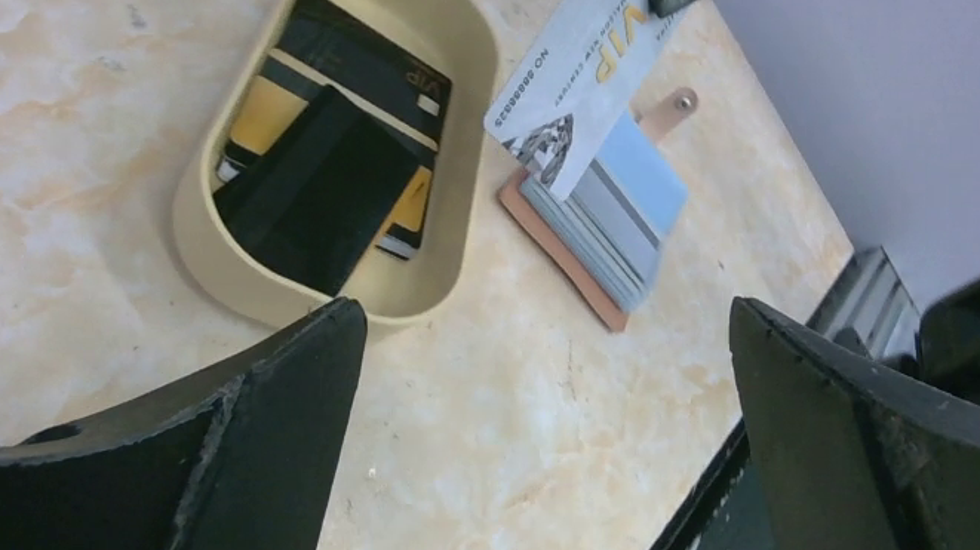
Q1. To be at the grey card at x=573, y=76, must the tan tray at x=467, y=177 go farther from the camera or closer to it?
A1. Closer.

Q2. The tan tray at x=467, y=177 right of jaws? Write 1 for yes and 0 for no.
A2. 0

Q3. Would a person carrying the grey card at x=573, y=76 over to the black cards at x=320, y=187 have to move it toward the right or the left side of the photo?
A3. Left.

Q4. Would the fingertips end up short of the black cards at x=320, y=187 if the gripper moved forward exactly 4 centimeters? Write 1 for yes and 0 for no.
A4. 1

